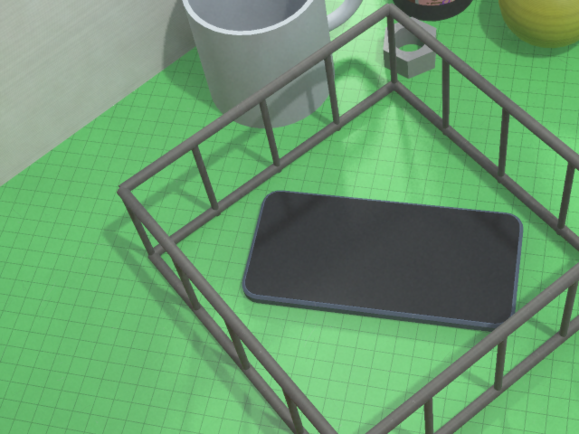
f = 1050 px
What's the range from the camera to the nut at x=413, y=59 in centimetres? 65 centimetres
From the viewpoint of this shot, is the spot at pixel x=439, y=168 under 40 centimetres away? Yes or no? no
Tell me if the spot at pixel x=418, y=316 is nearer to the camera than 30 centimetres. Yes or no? no
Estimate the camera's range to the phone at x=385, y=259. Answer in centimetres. 59 centimetres
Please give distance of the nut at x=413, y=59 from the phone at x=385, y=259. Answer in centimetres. 14 centimetres
